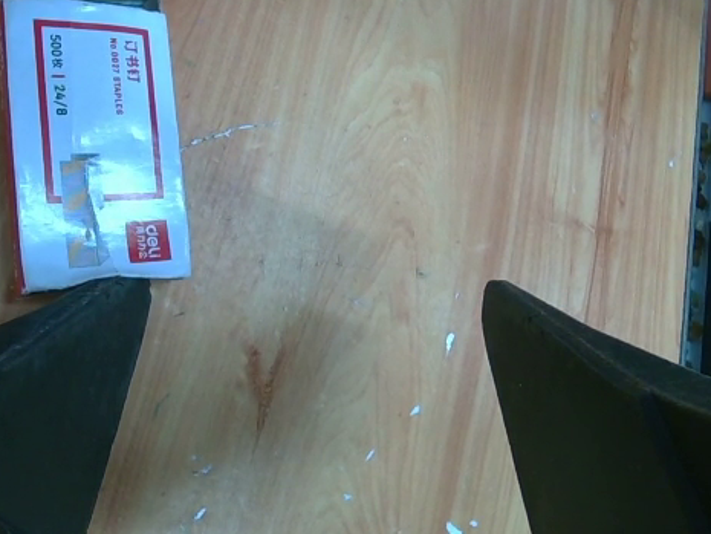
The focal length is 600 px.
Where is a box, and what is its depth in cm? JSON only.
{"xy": [81, 34], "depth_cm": 14.1}
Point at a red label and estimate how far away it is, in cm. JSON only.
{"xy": [146, 236], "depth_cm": 14.3}
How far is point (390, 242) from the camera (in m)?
0.195
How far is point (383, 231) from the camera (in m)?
0.195
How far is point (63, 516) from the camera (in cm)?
10.8
